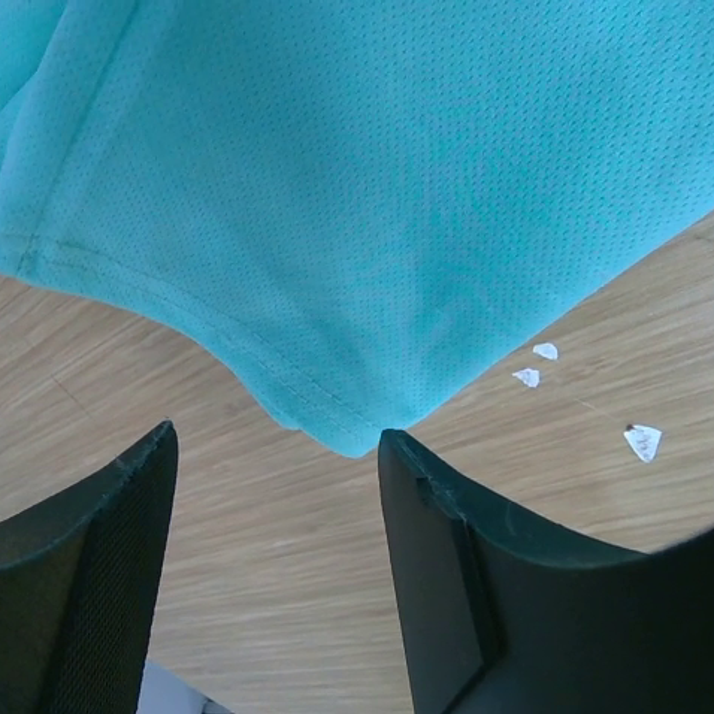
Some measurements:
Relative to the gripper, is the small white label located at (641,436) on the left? nope
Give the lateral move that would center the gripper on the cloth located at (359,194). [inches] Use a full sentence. The left/right displacement of the cloth located at (359,194) relative to the tool tip is 0.7 in right.
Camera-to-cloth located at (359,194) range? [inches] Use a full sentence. The cloth located at (359,194) lies at roughly 5.2 in from the camera.
